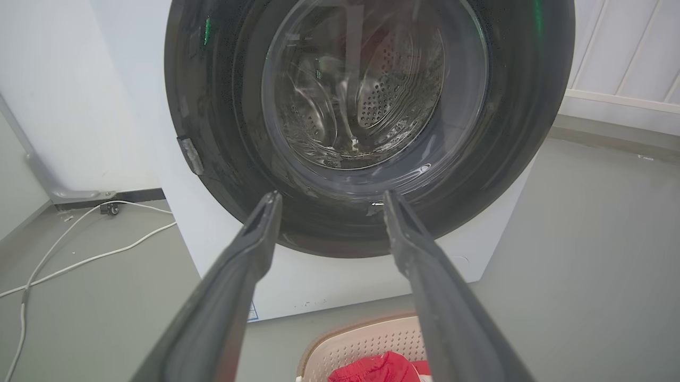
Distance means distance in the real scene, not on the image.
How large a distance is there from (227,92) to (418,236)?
0.286 metres

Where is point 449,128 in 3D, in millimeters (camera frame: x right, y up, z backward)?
(173, 86, -410)

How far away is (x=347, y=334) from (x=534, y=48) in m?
0.493

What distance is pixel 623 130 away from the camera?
1.244 meters

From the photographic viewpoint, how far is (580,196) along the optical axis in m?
0.948

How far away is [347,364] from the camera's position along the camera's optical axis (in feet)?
1.485

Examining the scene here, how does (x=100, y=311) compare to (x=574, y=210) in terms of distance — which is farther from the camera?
(x=574, y=210)

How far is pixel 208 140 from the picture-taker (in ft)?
1.004

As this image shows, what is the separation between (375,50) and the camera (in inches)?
13.94

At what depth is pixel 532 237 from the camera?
0.789 m

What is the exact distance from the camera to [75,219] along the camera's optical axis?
937 mm

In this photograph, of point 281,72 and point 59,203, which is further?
point 59,203

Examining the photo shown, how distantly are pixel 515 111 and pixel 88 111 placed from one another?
46.01 inches

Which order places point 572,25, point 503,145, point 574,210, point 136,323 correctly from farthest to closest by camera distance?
point 574,210
point 136,323
point 503,145
point 572,25

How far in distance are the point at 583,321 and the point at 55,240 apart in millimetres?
1559

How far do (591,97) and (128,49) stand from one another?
1.821 meters

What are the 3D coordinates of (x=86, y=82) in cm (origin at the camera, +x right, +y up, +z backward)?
(-77.9, 31.2, -76.8)

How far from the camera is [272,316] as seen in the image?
569mm

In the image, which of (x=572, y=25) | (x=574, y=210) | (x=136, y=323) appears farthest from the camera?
(x=574, y=210)

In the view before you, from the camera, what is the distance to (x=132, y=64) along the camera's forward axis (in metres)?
0.269

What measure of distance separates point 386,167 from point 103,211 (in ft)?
3.677

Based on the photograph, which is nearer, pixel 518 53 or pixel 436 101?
pixel 518 53

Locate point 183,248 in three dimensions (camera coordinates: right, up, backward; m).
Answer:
(-0.488, -0.205, -0.808)
